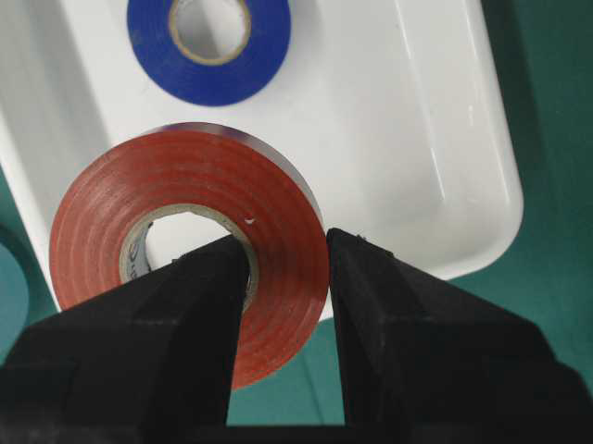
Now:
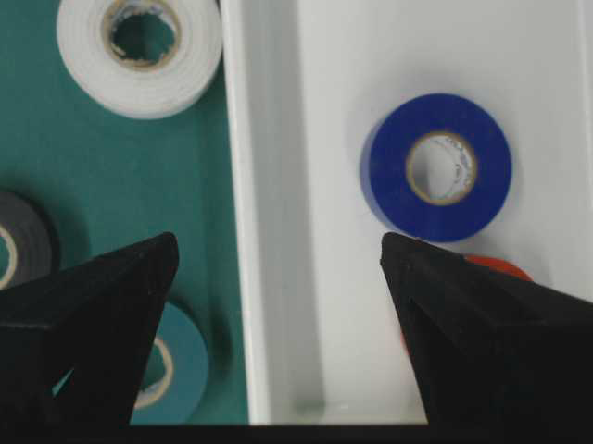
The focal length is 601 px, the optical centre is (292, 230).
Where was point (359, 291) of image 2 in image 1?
hidden
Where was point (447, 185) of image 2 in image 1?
[228, 40]
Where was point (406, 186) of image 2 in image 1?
[175, 50]
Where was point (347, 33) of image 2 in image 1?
out of view
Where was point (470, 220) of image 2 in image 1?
[253, 74]
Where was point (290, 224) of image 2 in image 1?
[75, 116]
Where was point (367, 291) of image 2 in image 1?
hidden
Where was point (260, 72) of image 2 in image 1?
out of view
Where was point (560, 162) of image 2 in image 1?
out of view
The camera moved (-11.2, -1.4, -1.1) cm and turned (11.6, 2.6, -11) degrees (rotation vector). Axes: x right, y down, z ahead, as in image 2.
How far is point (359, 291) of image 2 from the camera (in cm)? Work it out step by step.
Match in image 1: hidden, so can't triangulate
Depth by eye ≈ 31.4 cm
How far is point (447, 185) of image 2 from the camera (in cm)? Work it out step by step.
Match in image 1: (228, 40)
Lens distortion: small
Without the rotation = (228, 40) rotated by (-11.6, -2.6, 11) degrees = (228, 155)
Shift in x = 228 − 447 = -219 px
Pixels from centre = 228 − 292 = -64 px
Depth = (focal length × move right − pixels from centre × move ahead) ÷ shift = (601 × (-11.2) − (-64) × (-1.1)) ÷ (-219) = (-6731.2 − 70.4) ÷ (-219) = -6801.6 ÷ (-219) = 31.1 cm
